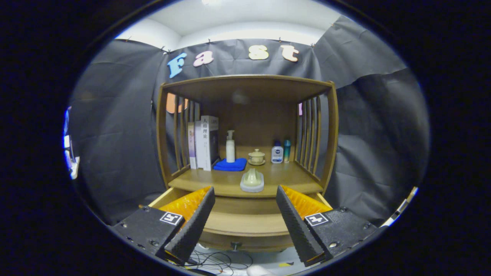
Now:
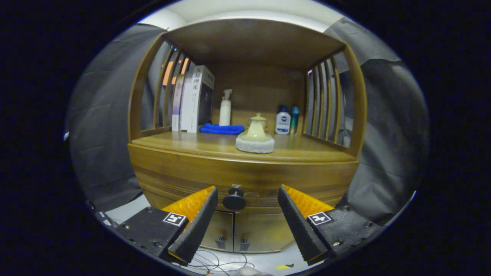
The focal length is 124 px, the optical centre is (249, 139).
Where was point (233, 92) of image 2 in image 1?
[235, 131]
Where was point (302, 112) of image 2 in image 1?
[293, 143]
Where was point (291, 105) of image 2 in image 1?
[284, 138]
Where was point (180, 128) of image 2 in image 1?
[197, 166]
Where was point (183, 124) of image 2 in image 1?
[199, 164]
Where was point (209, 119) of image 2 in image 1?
[218, 154]
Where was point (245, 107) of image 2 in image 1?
[246, 141]
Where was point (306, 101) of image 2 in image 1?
[296, 133]
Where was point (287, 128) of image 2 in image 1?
[280, 159]
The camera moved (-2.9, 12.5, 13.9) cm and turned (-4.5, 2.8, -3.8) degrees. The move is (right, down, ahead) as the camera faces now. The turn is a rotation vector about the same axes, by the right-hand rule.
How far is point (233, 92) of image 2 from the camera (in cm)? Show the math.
Match in image 1: (235, 131)
Lens distortion: too large to triangulate
Depth by eye ≈ 50.1 cm
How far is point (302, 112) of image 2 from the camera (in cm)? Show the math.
Match in image 1: (293, 143)
Lens distortion: too large to triangulate
Depth by eye ≈ 51.6 cm
